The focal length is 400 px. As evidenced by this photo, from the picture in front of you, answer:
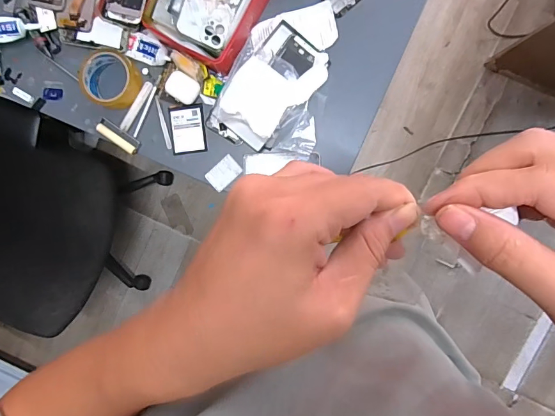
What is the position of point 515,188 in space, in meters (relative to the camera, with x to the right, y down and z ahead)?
(0.108, -0.009, 0.192)

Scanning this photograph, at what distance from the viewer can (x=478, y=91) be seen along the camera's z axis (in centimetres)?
137.2

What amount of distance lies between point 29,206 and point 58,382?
3.267 ft

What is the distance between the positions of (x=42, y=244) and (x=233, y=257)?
1.100 metres

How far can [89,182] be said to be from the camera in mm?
1032

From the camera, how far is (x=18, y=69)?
70.2 cm

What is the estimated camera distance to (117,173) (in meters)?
1.396

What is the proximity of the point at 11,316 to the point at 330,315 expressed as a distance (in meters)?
1.198

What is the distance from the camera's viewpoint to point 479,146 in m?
1.377

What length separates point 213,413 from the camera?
21.2 centimetres

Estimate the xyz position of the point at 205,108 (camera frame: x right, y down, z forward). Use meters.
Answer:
(-0.131, -0.176, 0.695)

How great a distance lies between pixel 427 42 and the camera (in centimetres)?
137.1

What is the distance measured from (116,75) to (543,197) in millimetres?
705

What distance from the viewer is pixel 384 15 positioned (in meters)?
0.673

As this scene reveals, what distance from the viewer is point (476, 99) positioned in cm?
137.6

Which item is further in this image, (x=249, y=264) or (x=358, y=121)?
(x=358, y=121)

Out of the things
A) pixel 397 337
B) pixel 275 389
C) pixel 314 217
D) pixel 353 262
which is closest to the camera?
pixel 314 217

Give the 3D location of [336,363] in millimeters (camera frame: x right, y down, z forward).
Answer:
(39, 107, 275)

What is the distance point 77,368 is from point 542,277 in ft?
0.839

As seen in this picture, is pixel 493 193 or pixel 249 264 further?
pixel 493 193

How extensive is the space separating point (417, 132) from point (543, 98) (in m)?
0.379

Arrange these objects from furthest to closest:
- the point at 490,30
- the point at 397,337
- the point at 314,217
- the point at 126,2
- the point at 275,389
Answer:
the point at 490,30 > the point at 126,2 > the point at 397,337 > the point at 275,389 > the point at 314,217
